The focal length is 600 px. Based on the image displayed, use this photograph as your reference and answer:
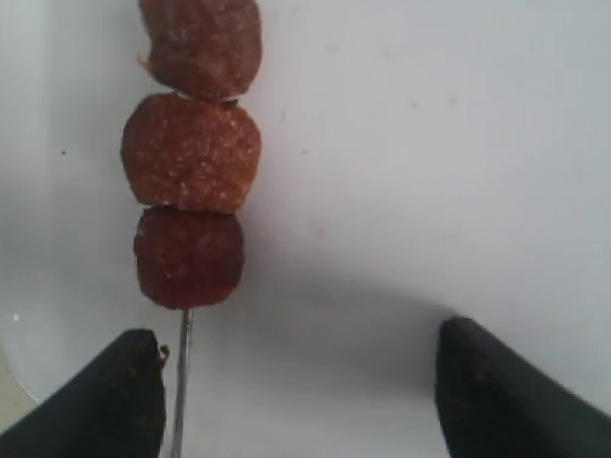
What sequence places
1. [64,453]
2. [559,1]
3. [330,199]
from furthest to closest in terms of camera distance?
[330,199]
[559,1]
[64,453]

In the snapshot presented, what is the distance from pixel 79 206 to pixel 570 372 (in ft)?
0.41

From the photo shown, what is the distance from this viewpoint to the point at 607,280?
0.360ft

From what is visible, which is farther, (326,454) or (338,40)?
(326,454)

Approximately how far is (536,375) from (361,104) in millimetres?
59

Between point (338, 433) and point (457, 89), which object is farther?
point (338, 433)

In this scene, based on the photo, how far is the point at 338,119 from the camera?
12.4 cm

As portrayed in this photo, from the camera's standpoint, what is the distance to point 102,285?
16.7 cm

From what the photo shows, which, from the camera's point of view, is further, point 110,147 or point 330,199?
point 110,147

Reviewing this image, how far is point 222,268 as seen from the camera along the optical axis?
0.12 m

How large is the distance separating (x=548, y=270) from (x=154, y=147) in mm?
78

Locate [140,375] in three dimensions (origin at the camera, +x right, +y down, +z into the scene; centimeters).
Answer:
(-2.9, 2.5, 10.5)

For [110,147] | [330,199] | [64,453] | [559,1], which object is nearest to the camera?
[64,453]

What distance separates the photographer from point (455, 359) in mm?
109

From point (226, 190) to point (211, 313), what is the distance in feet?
0.15

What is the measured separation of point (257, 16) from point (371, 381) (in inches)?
3.24

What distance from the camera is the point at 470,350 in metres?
0.10

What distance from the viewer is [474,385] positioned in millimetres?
100

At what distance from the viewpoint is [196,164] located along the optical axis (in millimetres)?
115

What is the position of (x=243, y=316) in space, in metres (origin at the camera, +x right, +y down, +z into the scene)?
(-0.015, 0.022, 0.148)

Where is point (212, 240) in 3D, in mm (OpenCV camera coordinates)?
(-19, 2, 122)

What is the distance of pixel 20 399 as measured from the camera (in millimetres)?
199

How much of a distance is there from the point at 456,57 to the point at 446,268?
0.135 ft
